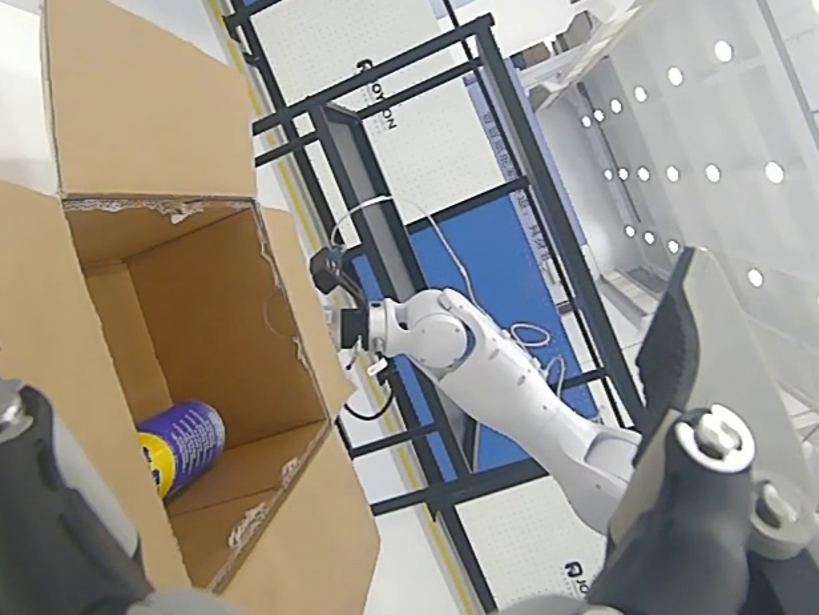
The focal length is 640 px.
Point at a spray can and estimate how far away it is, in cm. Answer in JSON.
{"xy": [184, 439], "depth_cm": 52.9}
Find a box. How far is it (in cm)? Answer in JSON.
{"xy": [136, 289], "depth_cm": 65.0}
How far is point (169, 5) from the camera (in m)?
2.794
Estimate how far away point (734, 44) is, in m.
5.273
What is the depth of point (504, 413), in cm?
83.7
